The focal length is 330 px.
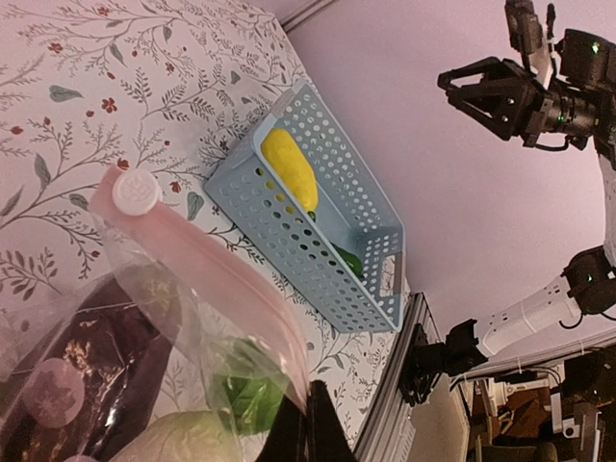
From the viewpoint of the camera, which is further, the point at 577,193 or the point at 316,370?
the point at 577,193

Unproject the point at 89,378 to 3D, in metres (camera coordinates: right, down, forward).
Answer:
(-0.139, 0.098, 0.164)

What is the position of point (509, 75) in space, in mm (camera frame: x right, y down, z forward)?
(215, -159, 275)

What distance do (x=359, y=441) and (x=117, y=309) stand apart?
7.94 inches

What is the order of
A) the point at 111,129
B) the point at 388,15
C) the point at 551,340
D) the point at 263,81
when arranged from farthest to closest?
1. the point at 551,340
2. the point at 388,15
3. the point at 263,81
4. the point at 111,129

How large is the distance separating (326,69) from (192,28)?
0.394 meters

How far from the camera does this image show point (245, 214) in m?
0.319

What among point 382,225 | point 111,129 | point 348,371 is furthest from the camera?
point 382,225

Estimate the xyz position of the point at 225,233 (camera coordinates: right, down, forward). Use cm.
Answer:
(-7.9, 0.7, 32.0)

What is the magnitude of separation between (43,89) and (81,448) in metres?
0.264

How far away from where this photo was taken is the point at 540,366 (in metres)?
0.655

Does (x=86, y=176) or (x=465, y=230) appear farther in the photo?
(x=465, y=230)

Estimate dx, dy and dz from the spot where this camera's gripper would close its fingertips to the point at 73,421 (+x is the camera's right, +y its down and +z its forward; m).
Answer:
(-0.142, 0.066, 0.049)

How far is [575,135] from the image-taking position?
0.285 m

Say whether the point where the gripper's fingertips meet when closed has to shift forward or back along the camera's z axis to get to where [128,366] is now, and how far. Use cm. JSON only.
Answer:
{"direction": "forward", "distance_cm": 10.0}

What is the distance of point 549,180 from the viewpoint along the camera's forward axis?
56.6cm

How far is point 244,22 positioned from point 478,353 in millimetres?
716

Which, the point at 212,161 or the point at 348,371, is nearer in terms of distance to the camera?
the point at 212,161

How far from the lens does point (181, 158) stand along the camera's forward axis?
11.89 inches

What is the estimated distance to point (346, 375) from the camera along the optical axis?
40.5 cm

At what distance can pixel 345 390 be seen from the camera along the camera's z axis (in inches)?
15.42

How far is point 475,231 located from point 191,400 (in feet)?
2.187

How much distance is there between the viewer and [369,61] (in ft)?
2.153

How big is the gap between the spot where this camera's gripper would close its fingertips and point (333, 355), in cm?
32.8

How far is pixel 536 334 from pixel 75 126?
96.6 cm

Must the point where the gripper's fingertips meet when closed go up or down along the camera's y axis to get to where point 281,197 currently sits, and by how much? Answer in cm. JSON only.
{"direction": "up", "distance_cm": 7.8}

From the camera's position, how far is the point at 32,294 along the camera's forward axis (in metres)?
0.156
